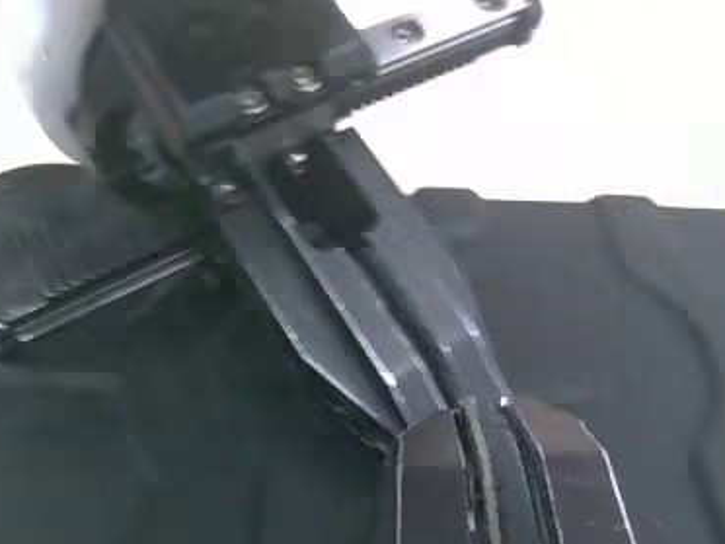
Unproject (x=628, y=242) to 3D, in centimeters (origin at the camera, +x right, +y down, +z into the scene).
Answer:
(6.6, -0.8, 18.8)

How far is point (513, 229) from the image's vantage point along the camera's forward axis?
0.191 meters

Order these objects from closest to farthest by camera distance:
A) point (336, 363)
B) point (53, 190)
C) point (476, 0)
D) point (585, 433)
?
point (585, 433)
point (336, 363)
point (476, 0)
point (53, 190)

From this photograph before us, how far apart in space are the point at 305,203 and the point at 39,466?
2.53 inches

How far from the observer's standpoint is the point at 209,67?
0.131 m

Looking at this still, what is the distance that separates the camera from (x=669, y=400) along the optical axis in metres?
0.148

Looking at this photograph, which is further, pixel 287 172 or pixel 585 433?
pixel 287 172

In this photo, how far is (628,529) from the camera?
0.063 m

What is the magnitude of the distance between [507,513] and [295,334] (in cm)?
6.5

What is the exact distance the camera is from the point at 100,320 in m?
0.159

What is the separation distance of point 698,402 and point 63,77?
0.449ft

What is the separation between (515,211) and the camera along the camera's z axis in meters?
0.197

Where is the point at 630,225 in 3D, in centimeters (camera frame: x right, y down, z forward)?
(6.9, -1.2, 19.4)

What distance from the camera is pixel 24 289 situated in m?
0.151

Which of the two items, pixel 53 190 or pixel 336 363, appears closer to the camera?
pixel 336 363

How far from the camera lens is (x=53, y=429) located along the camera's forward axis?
5.56 inches

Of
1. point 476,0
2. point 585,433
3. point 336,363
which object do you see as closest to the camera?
point 585,433

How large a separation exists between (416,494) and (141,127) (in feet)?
0.322

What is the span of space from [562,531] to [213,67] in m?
0.097

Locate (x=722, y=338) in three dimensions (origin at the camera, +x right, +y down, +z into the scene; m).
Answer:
(0.080, 0.014, 0.164)

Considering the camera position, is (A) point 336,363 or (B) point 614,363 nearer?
(A) point 336,363

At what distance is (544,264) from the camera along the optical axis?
181mm
